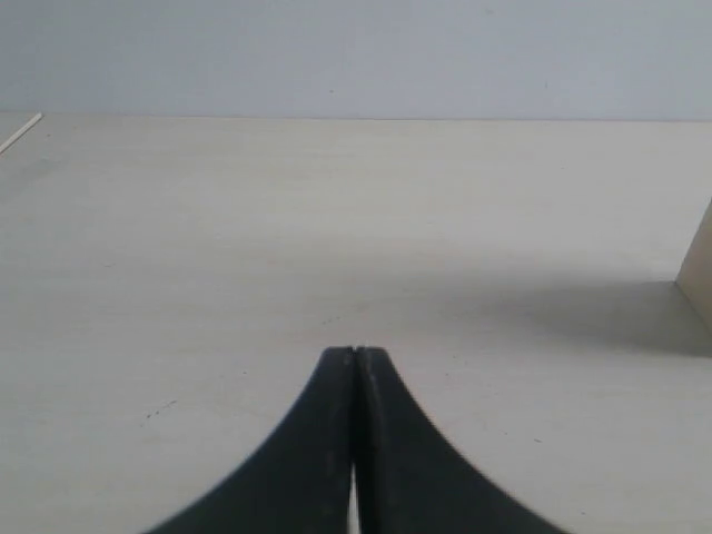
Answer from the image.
> Depth estimate for the spot at (31, 392), please. Reply in plain English.
Along the camera's viewing axis, the spot at (31, 392) is 32 centimeters out.
> Depth of the spot at (325, 426) from the viewer? Reply in plain English.
In this image, the depth of the spot at (325, 426) is roughly 8 centimeters.
> how far apart the spot at (132, 25) and the spot at (349, 220)
Reply in plain English.
The 3D distance between the spot at (132, 25) and the spot at (349, 220) comes to 33 centimeters.
